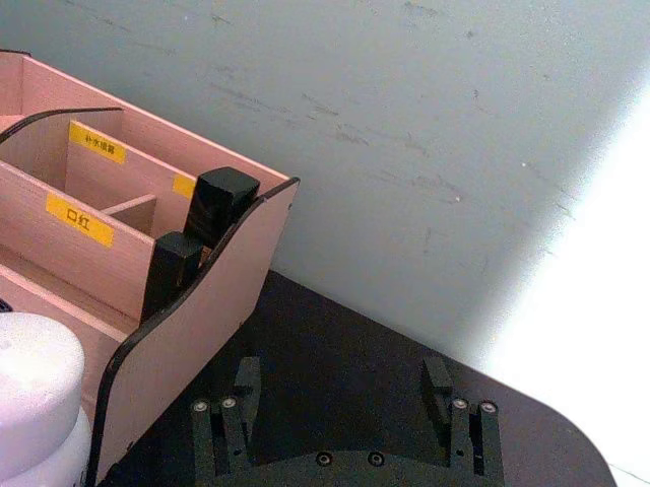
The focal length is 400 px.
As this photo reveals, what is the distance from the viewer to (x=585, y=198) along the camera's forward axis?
1.154 ft

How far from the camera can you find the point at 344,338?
388mm

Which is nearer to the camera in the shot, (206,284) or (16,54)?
(206,284)

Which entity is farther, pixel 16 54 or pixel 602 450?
pixel 602 450

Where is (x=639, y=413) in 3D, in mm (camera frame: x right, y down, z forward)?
(327, 175, 409)

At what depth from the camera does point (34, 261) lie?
265 millimetres

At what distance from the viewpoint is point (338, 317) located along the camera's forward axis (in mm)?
414

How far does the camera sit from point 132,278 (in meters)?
0.243

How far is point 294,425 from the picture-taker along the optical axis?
0.281m

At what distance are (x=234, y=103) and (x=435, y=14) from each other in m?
0.206

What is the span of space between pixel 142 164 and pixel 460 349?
0.364 m

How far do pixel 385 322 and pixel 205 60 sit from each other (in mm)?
337

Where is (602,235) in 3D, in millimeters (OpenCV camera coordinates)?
(254, -7, 359)

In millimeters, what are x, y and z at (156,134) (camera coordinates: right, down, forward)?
(-139, -92, 334)

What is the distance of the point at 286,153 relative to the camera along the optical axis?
412 mm

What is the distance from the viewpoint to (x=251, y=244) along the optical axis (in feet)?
0.889

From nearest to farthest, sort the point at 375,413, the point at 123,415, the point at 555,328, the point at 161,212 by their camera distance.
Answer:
the point at 123,415, the point at 161,212, the point at 375,413, the point at 555,328

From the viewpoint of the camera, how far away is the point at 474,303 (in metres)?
0.415

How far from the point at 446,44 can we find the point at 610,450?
45.8cm

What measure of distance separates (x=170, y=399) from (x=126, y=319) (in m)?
0.060

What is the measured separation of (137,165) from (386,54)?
0.231 meters

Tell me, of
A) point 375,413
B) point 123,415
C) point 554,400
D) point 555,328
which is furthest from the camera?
point 554,400

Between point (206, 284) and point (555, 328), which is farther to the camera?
point (555, 328)
